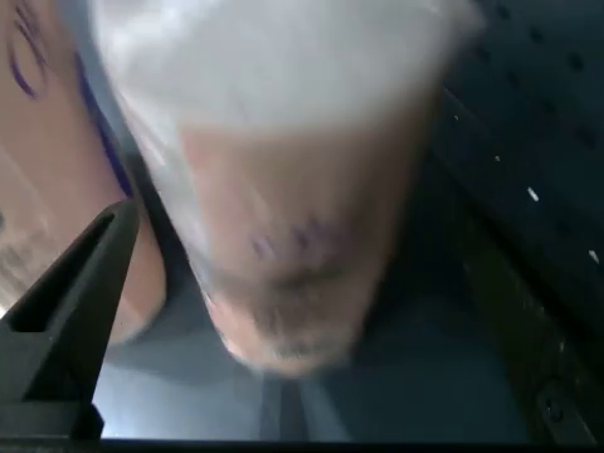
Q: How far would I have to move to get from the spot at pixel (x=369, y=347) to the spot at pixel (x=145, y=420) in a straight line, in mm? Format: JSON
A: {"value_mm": 116}
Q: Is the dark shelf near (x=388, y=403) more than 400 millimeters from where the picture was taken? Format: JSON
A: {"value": false}
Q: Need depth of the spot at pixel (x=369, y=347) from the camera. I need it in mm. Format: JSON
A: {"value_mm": 217}
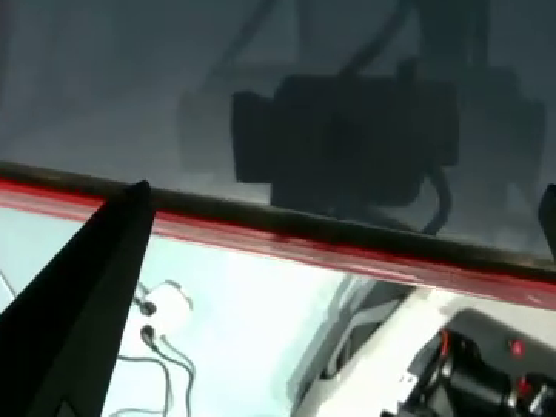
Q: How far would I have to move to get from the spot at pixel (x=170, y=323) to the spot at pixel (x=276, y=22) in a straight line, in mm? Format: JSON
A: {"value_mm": 1073}
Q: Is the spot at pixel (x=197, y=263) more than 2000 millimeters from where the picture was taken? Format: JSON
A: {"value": false}
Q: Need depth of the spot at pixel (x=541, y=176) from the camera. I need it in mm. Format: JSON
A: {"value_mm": 178}
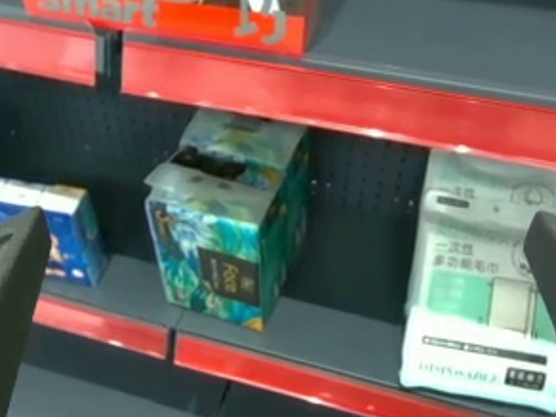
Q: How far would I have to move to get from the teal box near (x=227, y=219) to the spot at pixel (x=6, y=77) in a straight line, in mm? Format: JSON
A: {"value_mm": 462}
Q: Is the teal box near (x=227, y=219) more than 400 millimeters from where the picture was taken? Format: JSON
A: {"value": true}
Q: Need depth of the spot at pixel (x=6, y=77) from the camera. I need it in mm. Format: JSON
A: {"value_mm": 877}
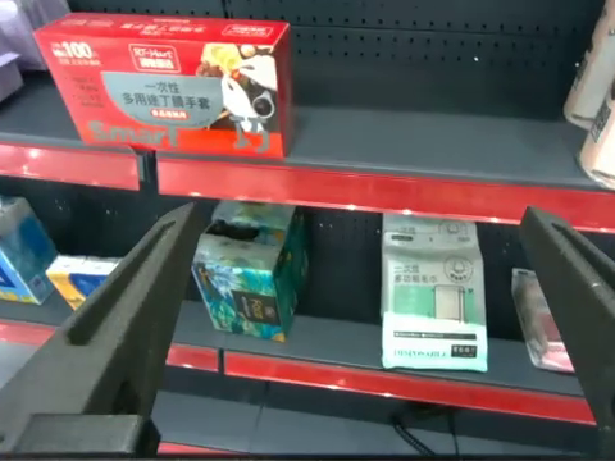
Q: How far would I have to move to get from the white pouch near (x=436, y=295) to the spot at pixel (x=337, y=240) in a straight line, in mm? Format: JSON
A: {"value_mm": 246}
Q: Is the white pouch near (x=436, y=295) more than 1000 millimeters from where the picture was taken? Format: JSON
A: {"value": false}
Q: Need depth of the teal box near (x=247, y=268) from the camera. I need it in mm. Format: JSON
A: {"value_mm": 606}
